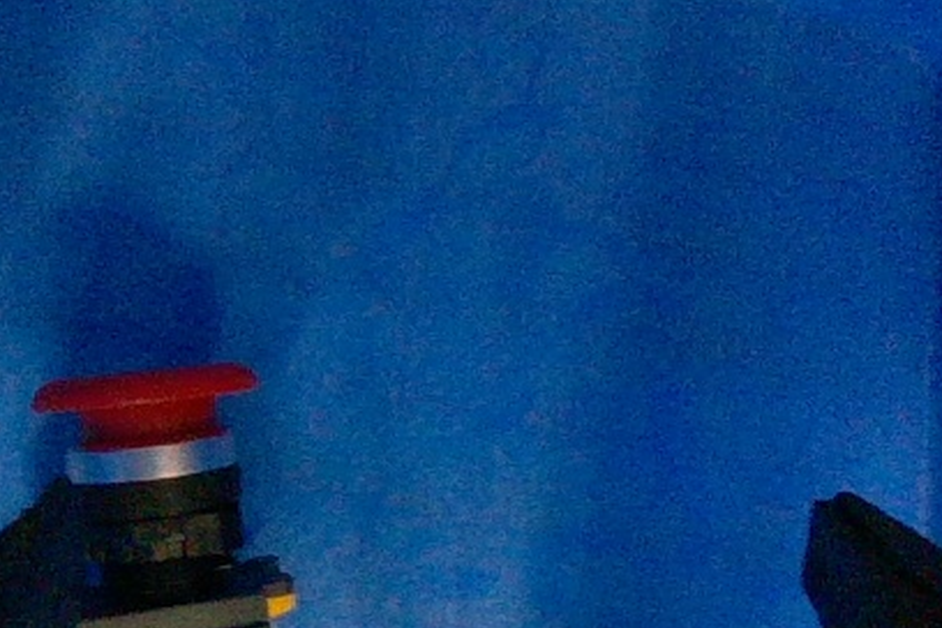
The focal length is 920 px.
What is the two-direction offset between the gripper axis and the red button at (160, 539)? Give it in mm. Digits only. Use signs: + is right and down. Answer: [-42, 39]
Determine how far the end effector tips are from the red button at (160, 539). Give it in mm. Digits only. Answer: 69
